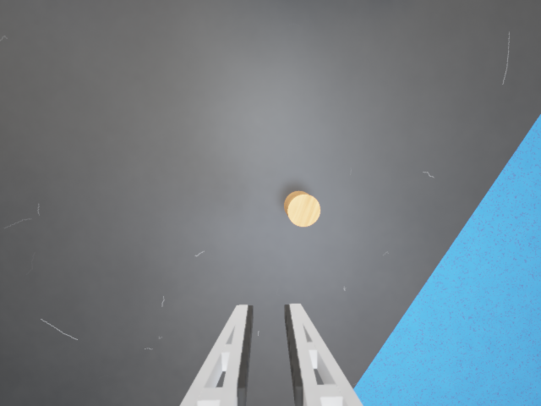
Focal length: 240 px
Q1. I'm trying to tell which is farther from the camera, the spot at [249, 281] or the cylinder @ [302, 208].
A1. the spot at [249, 281]

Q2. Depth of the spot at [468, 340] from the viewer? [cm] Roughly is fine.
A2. 129 cm

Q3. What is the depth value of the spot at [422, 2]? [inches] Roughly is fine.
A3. 7 in

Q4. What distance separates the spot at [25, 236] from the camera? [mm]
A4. 187 mm

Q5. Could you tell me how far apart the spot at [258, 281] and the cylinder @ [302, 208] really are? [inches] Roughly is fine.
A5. 3 in

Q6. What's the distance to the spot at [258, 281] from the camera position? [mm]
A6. 208 mm

